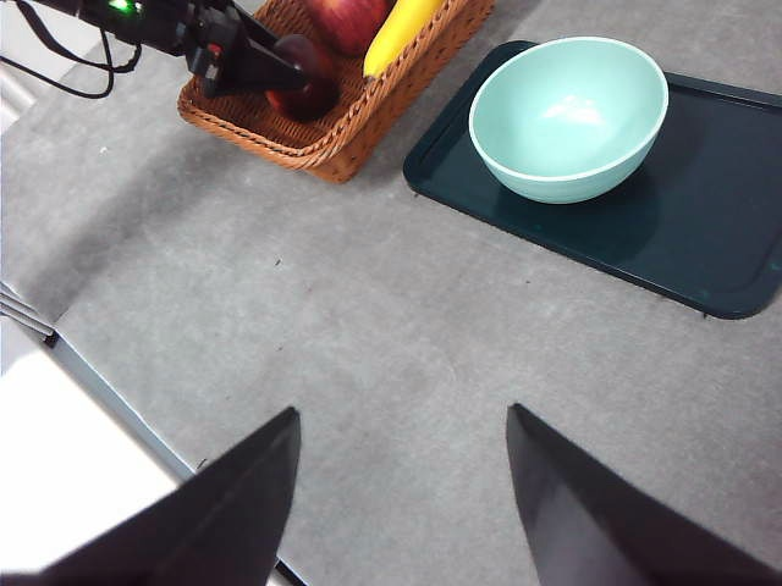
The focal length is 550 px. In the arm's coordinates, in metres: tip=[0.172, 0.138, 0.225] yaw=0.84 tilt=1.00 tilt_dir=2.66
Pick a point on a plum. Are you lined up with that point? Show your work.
Plum: pixel (314, 93)
Going straight down, the gripper lands at: (537, 557)
Gap right in the picture ≈ -0.135 m
Gap up in the picture ≈ 0.359 m
Picture right, in the arm's axes = (cos(yaw), sin(yaw)) = (cos(0.84), sin(0.84)) = (0.667, 0.745)
Picture up, in the arm's axes = (-sin(yaw), cos(yaw)) = (-0.745, 0.667)
Move = gap right × picture right + gap up × picture up = -0.135 × (0.667, 0.745) + 0.359 × (-0.745, 0.667) = (-0.358, 0.139) m
Goal = tip + move = (0.172, 0.138) + (-0.358, 0.139) = (-0.186, 0.277) m
Length of the move = √((-0.358)² + 0.139²) = 0.384 m
Lined up (within 0.02 m)? 0.384 ≥ 0.02, so no
